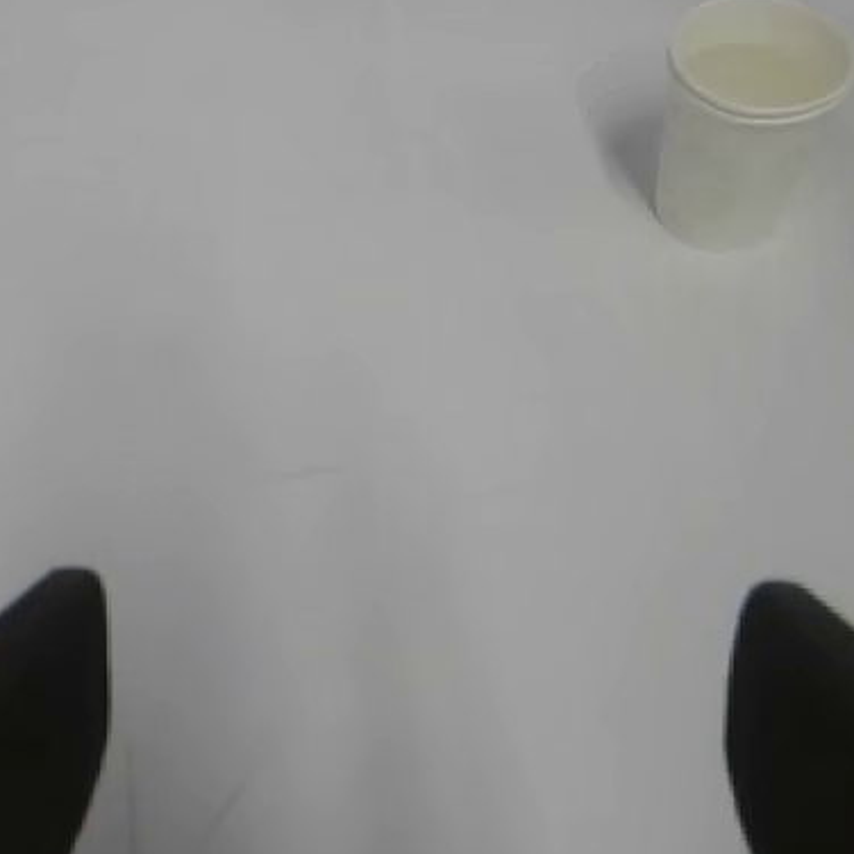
Does reaching the cup at pixel 750,119 mean moving the hand left or right? Tell me briefly.
Answer: Should be right.
Tell me whether the cup at pixel 750,119 is above or below the gripper axis in the wrist view, and how far. In mm, please. Tell me briefly.
Answer: 3 millimeters up in the wrist view.
Tool tip moves 100 millimeters along its heading. Still short of the cup at pixel 750,119 afterwards? (yes/no)
Answer: Yes
